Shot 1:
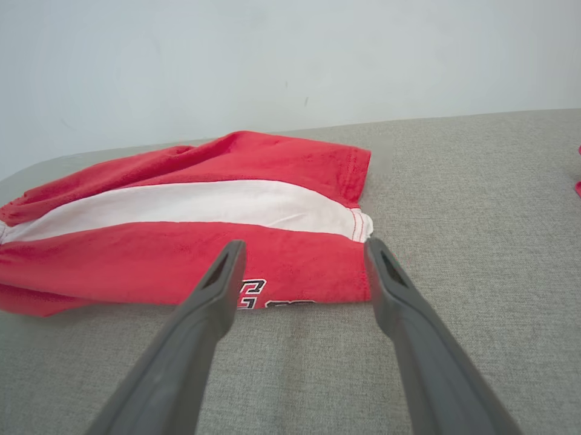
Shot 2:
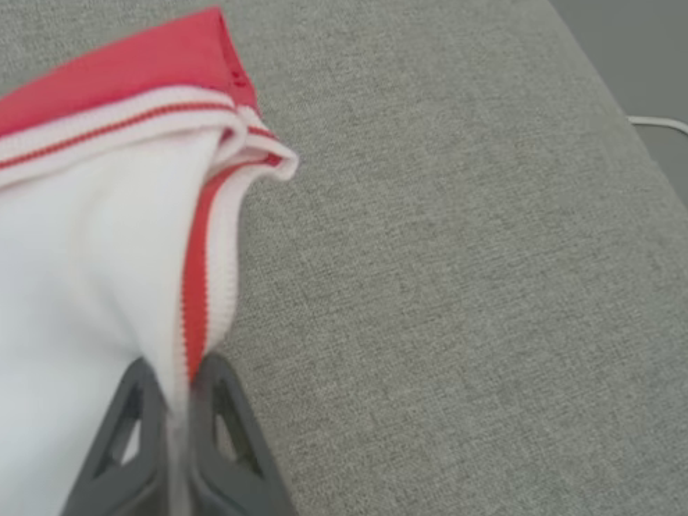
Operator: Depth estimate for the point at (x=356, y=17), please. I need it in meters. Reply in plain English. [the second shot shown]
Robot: Relative to the camera, the point at (x=356, y=17) sits at a depth of 0.248 metres.
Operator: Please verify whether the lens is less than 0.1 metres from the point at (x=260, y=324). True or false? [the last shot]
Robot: false
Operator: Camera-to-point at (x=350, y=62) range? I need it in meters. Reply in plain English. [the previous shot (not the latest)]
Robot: Looking through the camera, the point at (x=350, y=62) is about 0.532 metres away.
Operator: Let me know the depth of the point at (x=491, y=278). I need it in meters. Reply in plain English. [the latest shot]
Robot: The range from the camera to the point at (x=491, y=278) is 0.213 metres.
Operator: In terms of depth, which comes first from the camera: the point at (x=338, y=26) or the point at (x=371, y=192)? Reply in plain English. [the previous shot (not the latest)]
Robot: Out of the point at (x=338, y=26) and the point at (x=371, y=192), closest to the camera is the point at (x=371, y=192).
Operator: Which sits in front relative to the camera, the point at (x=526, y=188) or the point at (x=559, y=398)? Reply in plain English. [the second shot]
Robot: Weighing the point at (x=526, y=188) against the point at (x=559, y=398) for camera distance, the nearer is the point at (x=559, y=398).
